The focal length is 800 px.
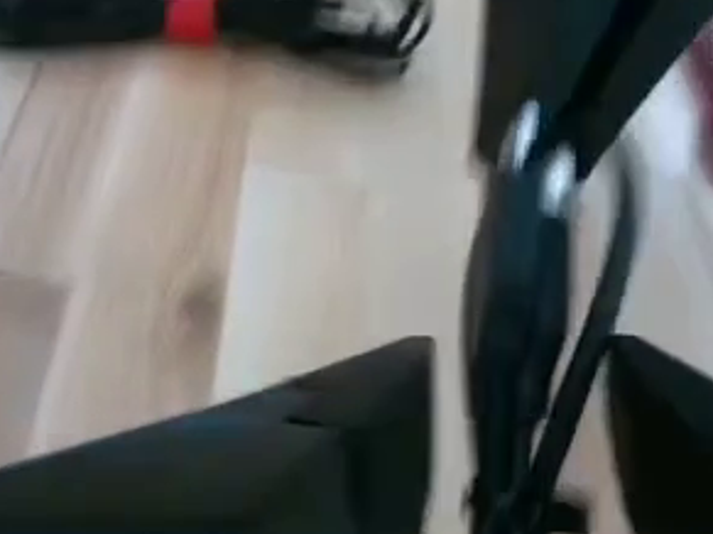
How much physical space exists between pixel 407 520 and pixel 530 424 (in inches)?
1.38

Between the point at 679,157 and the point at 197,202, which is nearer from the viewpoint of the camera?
the point at 197,202

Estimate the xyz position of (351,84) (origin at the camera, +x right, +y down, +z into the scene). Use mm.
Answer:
(-1, -76, 330)

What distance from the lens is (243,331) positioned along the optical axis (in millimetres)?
248

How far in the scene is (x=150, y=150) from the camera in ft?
0.937

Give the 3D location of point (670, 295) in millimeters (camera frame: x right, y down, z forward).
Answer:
(119, 11, 291)

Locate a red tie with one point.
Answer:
(172, 11)

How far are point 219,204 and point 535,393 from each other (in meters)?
0.181

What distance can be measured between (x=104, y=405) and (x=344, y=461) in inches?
6.69

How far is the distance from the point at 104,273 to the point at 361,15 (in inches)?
6.01

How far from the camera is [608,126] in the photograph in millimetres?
133

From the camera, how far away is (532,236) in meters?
0.123

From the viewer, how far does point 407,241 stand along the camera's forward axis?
11.14 inches

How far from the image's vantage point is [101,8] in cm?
30.8

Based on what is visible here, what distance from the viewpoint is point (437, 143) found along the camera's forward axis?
12.50 inches

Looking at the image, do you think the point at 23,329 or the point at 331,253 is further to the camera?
the point at 331,253

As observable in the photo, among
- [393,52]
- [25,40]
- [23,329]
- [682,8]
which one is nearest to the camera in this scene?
[682,8]

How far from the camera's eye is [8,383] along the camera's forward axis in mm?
225
